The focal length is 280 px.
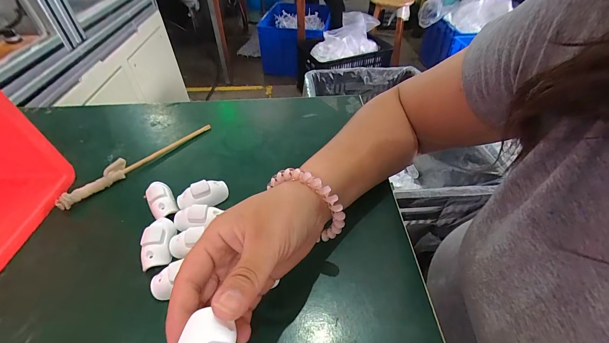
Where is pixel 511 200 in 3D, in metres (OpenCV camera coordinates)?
(0.147, 0.021, 0.200)

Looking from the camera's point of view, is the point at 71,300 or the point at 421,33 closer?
the point at 71,300

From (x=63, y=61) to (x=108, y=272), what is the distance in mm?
622

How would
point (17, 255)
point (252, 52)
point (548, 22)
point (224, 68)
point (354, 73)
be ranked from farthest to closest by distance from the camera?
point (252, 52), point (224, 68), point (354, 73), point (17, 255), point (548, 22)

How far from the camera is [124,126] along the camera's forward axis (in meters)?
0.424

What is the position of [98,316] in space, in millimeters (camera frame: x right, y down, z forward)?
(-174, 123, 237)

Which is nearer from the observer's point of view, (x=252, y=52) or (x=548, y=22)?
(x=548, y=22)

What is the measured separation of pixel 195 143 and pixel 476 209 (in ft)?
1.734

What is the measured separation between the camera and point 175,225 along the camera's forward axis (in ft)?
0.946

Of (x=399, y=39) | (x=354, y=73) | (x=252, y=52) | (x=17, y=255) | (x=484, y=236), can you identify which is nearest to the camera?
(x=484, y=236)

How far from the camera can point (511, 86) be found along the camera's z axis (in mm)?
200

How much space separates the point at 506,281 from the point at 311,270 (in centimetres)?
15.1

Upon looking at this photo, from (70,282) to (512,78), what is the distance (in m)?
0.402

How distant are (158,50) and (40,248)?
107.1cm

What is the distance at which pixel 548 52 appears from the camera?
0.172m

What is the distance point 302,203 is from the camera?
0.670ft

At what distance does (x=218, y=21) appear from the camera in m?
2.241

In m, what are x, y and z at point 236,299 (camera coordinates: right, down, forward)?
(-0.037, 0.069, 0.152)

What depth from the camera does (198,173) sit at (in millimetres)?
353

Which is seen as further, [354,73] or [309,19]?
[309,19]

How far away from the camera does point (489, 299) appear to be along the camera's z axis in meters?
0.200

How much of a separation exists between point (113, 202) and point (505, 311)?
0.383 metres

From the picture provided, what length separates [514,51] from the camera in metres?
0.193
